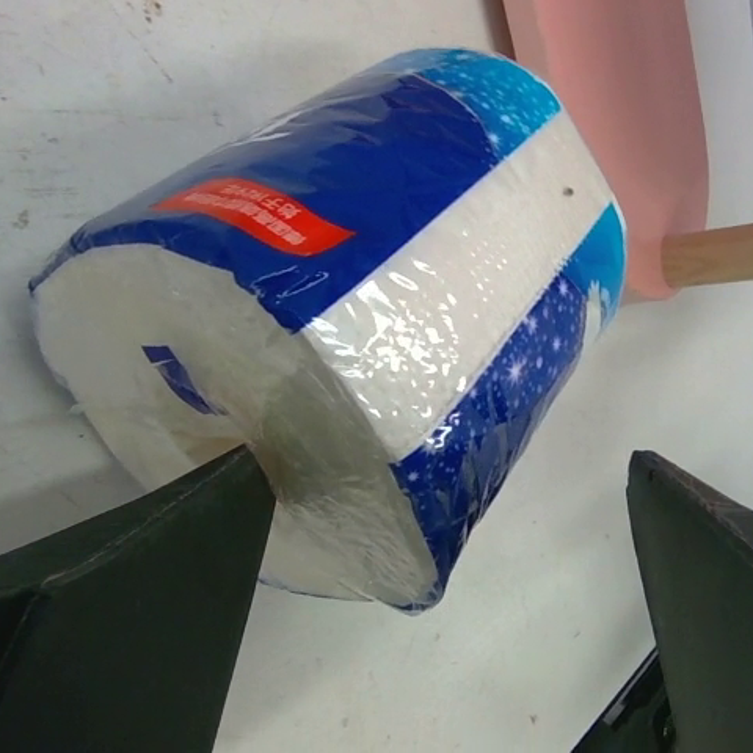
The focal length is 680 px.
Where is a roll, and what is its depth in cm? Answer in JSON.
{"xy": [334, 305], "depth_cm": 11.0}
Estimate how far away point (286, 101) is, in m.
0.23
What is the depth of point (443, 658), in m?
0.28
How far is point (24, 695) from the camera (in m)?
0.07
